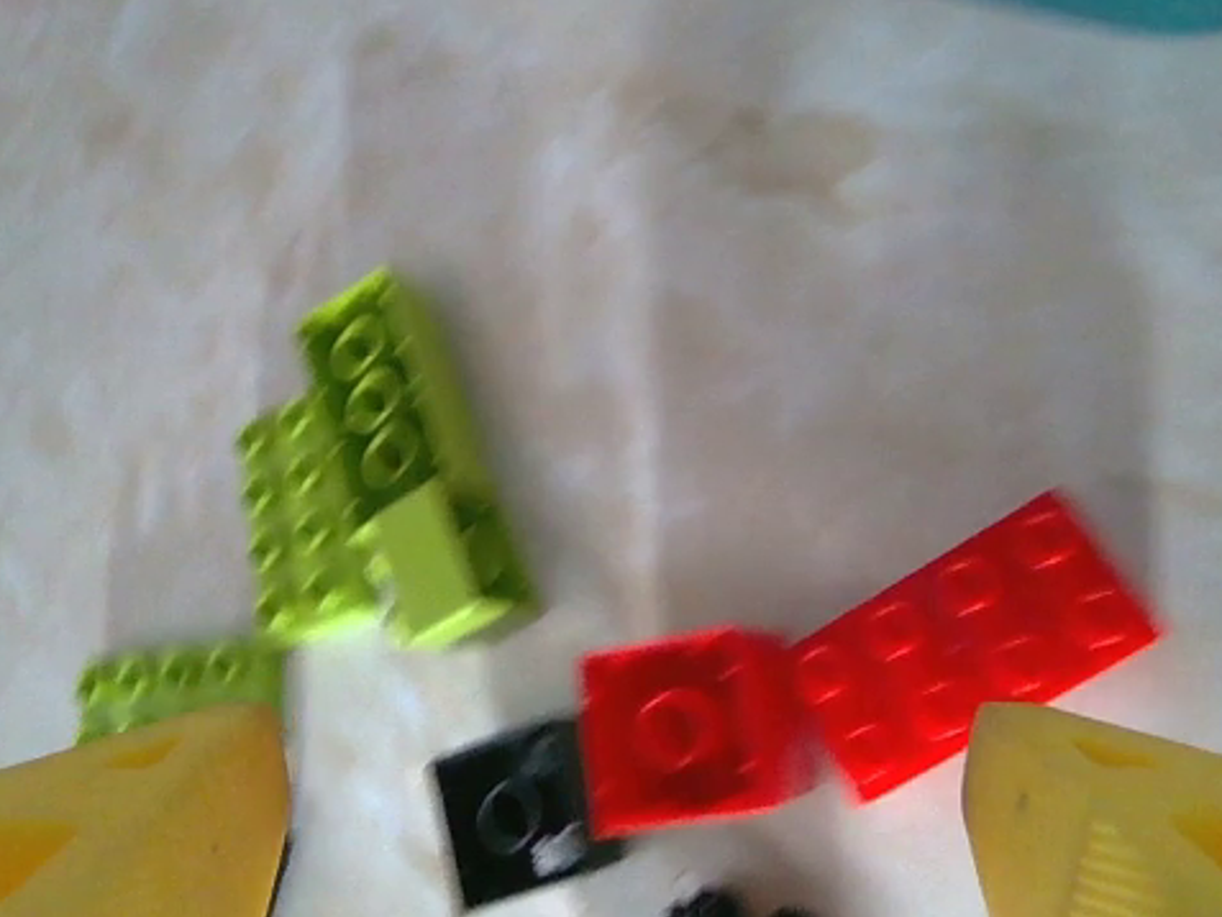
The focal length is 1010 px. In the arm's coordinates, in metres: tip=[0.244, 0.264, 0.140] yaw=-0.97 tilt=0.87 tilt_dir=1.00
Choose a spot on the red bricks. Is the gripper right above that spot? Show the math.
Red bricks: at (967, 633)
Going straight down, the gripper lands at: (864, 739)
Offset right in the image ≈ 0.020 m
Offset up in the image ≈ 0.018 m
Image right, in the arm's axes = (cos(yaw), sin(yaw)) = (cos(-0.97), sin(-0.97)) = (0.565, -0.825)
Image up, in the arm's axes = (-sin(yaw), cos(yaw)) = (0.825, 0.565)
Move = offset right * image right + offset up * image up = 0.020 * (0.565, -0.825) + 0.018 * (0.825, 0.565) = (0.026, -0.006) m
New position = tip + move = (0.244, 0.264) + (0.026, -0.006) = (0.270, 0.258) m
Length of the move = sqrt(0.026^2 + (-0.006)^2) = 0.027 m
Lined up (within 0.02 m)? 0.027 >= 0.02, so no
